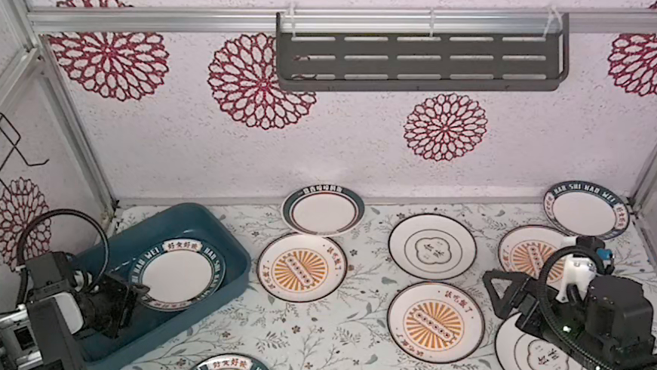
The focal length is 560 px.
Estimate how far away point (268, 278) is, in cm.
110.2
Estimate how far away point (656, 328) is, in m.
0.991
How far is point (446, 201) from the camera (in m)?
1.275
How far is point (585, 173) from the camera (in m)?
1.250
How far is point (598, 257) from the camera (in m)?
0.698
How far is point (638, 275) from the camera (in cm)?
112.2
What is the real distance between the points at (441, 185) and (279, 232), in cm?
38.4
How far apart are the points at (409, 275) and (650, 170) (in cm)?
58.6
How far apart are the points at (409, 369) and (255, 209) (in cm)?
50.0
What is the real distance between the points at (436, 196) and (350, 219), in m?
0.228
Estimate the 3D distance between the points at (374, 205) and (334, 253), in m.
0.173
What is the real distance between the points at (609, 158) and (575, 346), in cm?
70.9
